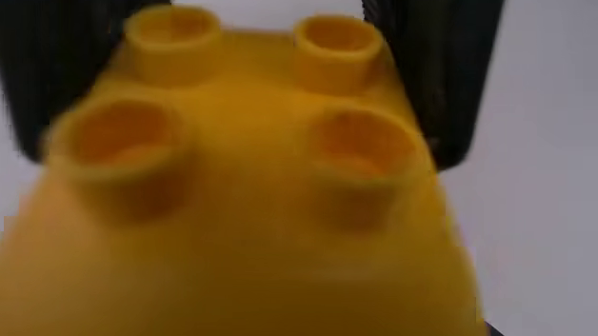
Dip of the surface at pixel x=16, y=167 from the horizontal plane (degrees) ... 0
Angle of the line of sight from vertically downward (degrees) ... 41
